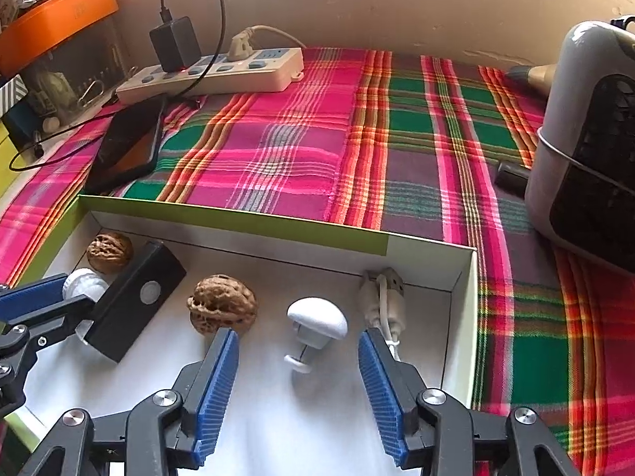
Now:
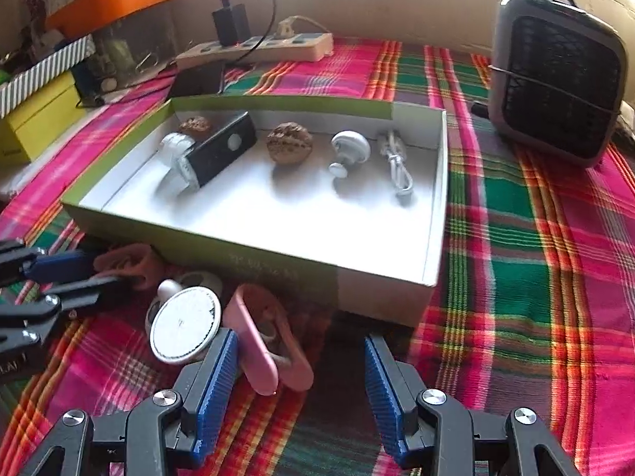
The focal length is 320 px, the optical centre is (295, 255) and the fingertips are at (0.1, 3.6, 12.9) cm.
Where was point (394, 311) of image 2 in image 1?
out of view
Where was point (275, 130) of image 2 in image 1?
[195, 294]
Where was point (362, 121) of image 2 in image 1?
[339, 254]
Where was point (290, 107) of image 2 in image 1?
[229, 225]
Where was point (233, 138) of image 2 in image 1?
[148, 287]
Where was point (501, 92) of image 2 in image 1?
[553, 185]
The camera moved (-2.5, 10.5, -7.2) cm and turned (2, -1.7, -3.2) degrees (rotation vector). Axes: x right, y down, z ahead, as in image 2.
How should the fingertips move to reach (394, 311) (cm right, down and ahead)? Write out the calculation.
In image 1: out of view, so can't triangulate
Depth by eye ≈ 12.9 cm
Right of the camera ≈ 4.2 cm
Down from the camera ≈ 2.3 cm
From the fingertips = (right, down, depth) - fingertips = (4.2, 2.3, 12.9) - (0.1, 3.6, 12.9) = (4.1, -1.3, 0.0) cm
If I closed now, would that point be between the fingertips? maybe
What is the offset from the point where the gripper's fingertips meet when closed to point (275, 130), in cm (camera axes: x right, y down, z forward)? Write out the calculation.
In image 1: (195, 294)
Lens distortion: small
With the camera's turn undone = (195, 294) rotated by (-2, 1.7, 3.2) degrees = (203, 300)
Disparity in y = 300 - 130 = 170 px
Pixels from centre = 300 - 255 = 45 px
Depth = (focal length * move down - pixels from centre * move ahead) / disparity = (320 * 10.5 - 45 * (-7.2)) / 170 = (3360 - (-324)) / 170 = 3684 / 170 = 21.7 cm
Right of the camera ≈ -1.4 cm
Down from the camera ≈ -9.0 cm
From the fingertips = (right, down, depth) - fingertips = (-1.4, -9.0, 21.7) - (0.1, 3.6, 12.9) = (-1.5, -12.6, 8.8) cm
If I closed now, would that point be between the fingertips? no
